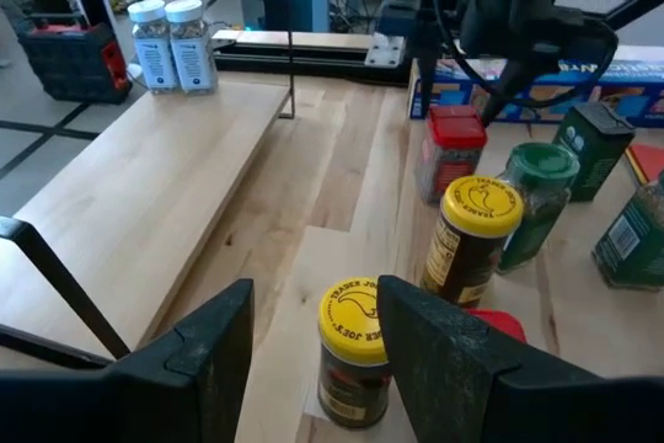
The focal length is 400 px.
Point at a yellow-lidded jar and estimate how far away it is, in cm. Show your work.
Position in the image: (482, 208)
Endpoints: (438, 222), (500, 253)
Size in the image = sqrt((500 - 438)^2 + (253 - 222)^2) = 69 px
Real size ≈ 4.5 cm
Depth = focal length * real size / size in the image = 400 * 4.5 / 69 = 26.1 cm
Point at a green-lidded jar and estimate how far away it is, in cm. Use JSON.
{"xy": [541, 170], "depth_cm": 28.3}
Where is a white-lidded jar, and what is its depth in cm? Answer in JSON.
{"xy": [145, 25], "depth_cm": 48.3}
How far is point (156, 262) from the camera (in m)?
0.335
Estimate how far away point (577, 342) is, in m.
0.301
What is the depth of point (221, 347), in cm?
7.1
